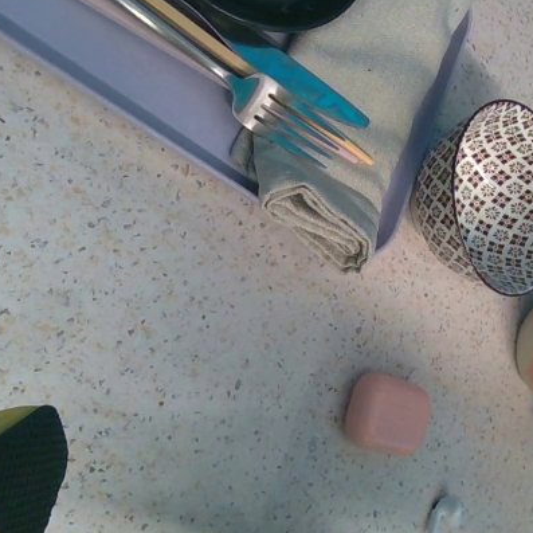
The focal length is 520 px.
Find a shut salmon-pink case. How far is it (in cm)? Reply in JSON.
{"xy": [387, 412], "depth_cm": 30.7}
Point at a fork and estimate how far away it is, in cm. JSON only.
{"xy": [281, 110], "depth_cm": 26.4}
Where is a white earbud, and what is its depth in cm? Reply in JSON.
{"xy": [446, 514], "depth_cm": 35.4}
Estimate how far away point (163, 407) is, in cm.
25.1
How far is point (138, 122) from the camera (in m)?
0.235
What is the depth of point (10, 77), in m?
0.215
